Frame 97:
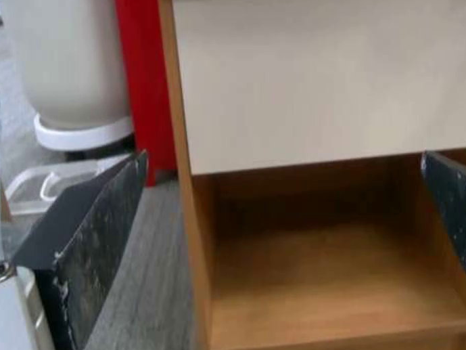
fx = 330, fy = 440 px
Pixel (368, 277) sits 518 millimetres from the camera.
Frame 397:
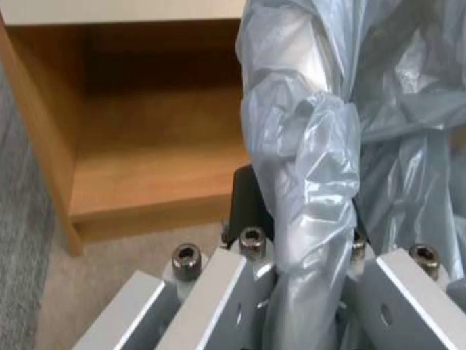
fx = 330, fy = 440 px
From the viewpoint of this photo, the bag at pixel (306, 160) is 97 millimetres away.
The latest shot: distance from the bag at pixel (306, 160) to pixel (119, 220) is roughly 430 millimetres
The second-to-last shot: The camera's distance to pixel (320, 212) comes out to 652 millimetres.
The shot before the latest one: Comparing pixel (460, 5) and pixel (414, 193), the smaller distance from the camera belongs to pixel (460, 5).
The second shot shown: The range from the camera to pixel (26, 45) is 339 millimetres.
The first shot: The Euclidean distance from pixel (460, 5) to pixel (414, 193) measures 366 millimetres.
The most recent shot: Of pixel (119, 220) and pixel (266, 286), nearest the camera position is pixel (266, 286).
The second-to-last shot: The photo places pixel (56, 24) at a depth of 847 millimetres.
